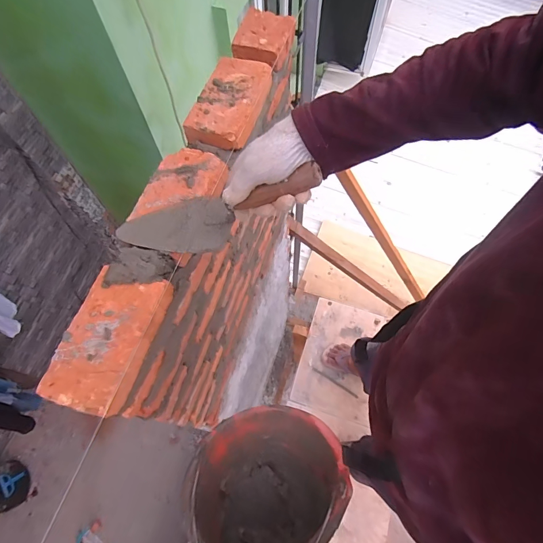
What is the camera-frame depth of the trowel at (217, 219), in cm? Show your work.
Edges: (119, 239), (322, 177)
True size parallel to the image plane ≈ 28.9 cm
Size in the image = sqrt((322 - 119)^2 + (239 - 177)^2) = 212 px
Focal length ≈ 350 px
Depth = focal length * true size / size in the image = 350 * 28.9 / 212 = 47.7 cm
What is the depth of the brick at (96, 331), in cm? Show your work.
Edges: (133, 283), (75, 410)
True size parallel to the image plane ≈ 18.9 cm
Size in the image = sqrt((133 - 75)^2 + (410 - 283)^2) = 140 px
Depth = focal length * true size / size in the image = 350 * 18.9 / 140 = 47.2 cm
